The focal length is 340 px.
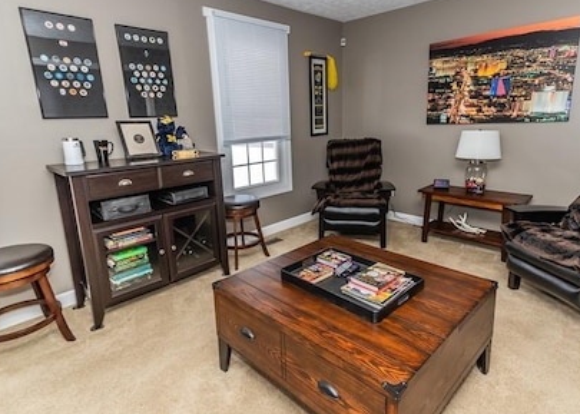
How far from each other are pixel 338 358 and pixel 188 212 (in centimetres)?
176

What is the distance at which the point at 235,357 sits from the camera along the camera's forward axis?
1930 millimetres

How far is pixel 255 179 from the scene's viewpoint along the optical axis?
3675 mm

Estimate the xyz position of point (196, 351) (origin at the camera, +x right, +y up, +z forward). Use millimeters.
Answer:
(-490, -800, 2027)

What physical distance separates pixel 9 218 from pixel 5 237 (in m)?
0.12

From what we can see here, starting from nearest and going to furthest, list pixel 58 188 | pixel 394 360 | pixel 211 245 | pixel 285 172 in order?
pixel 394 360 → pixel 58 188 → pixel 211 245 → pixel 285 172

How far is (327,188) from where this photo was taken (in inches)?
136

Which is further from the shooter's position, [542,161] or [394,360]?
[542,161]

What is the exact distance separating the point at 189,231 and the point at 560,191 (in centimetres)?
318

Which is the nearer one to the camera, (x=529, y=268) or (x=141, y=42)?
(x=529, y=268)

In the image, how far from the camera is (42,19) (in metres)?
2.28

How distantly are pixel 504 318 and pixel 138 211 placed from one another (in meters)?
2.49

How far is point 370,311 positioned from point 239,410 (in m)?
0.78

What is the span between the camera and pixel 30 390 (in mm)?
1876

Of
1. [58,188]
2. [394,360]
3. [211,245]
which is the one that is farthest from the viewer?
[211,245]

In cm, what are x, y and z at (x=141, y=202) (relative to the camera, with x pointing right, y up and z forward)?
(-96, 4, 245)

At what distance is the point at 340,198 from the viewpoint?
129 inches

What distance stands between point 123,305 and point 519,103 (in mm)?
3577

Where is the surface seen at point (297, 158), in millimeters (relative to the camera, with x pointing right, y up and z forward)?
(124, 569, 3893)

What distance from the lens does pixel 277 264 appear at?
1898 mm

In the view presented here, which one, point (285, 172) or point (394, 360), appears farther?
point (285, 172)

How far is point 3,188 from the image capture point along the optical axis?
2.34 meters

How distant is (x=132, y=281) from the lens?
2.54m
